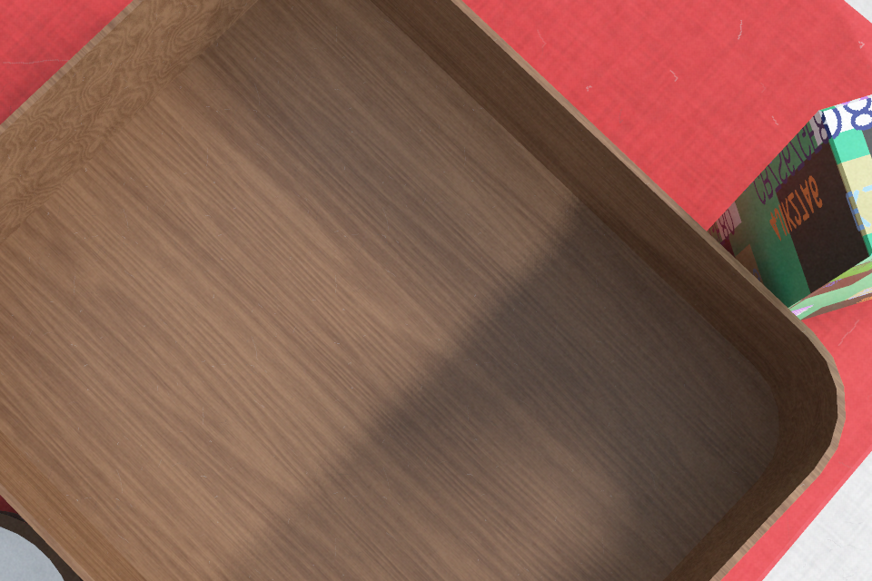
1. Is the surface at x=846, y=490 more in the foreground than the surface at x=21, y=86? True or false?
False.
2. Distance from the surface at x=21, y=86 to the surface at x=797, y=553?
Approximately 0.783 m.
3. The surface at x=344, y=254 to the surface at x=301, y=279, how far?
Approximately 0.018 m.
4. Find the distance between the surface at x=193, y=241 and the camera.
Approximately 0.560 m.
5. Guess how far the surface at x=797, y=553 is from the lens.
Approximately 1.171 m.
